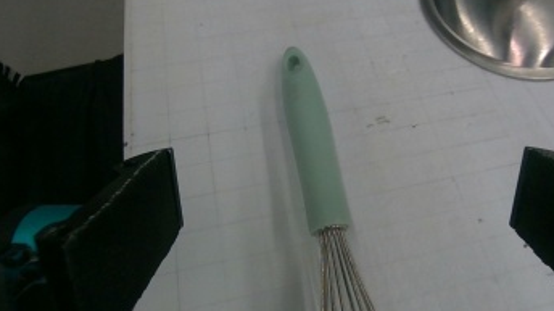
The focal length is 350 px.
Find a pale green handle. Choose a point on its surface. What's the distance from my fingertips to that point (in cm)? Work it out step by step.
Where the fingertips would meet: pixel (335, 166), depth ~ 11.2 cm
Pale green handle: pixel (308, 124), depth ~ 19.6 cm
Ahead = object depth - fingertip depth = 19.6 - 11.2 = 8.4 cm
Right of the fingertips ~ -0.8 cm
Down from the fingertips ~ -1.8 cm
Distance = sqrt(ahead**2 + right**2 + down**2) = sqrt(8.4**2 + (-0.8)**2 + (-1.8)**2) = 8.6 cm
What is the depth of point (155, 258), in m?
0.077
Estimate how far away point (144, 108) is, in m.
0.224
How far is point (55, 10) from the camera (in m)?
1.083
